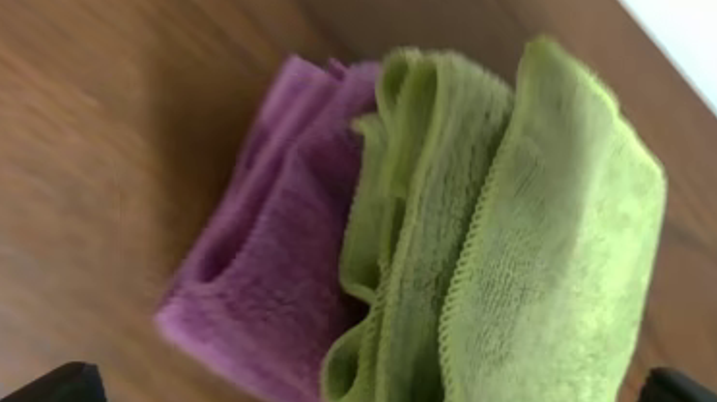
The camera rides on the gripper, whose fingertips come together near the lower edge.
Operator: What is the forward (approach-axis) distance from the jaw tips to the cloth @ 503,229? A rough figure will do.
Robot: That'd be 9 cm.
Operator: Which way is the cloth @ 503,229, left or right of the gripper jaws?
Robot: My answer: right.
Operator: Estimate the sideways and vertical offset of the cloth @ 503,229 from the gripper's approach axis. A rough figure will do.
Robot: Go 4 cm to the right and 2 cm down.
